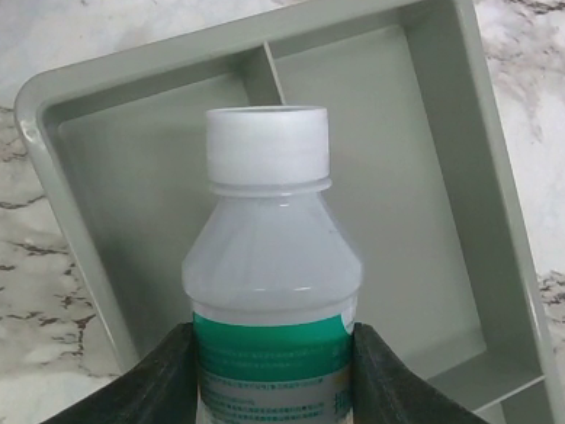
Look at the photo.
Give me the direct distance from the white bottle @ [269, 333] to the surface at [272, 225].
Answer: 0.9 inches
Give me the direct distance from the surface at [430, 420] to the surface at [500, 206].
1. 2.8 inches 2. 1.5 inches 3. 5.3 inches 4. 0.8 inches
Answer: 3
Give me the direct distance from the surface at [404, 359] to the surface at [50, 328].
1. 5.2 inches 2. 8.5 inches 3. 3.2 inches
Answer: 1
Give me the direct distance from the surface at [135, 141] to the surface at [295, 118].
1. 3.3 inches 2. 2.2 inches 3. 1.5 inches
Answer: 1
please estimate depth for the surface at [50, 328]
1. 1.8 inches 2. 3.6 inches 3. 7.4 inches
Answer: 3
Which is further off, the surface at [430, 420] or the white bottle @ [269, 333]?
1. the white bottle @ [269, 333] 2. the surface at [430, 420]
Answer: 1
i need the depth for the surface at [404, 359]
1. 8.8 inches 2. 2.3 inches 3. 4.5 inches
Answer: 1
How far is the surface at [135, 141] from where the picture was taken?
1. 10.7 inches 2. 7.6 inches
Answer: 2
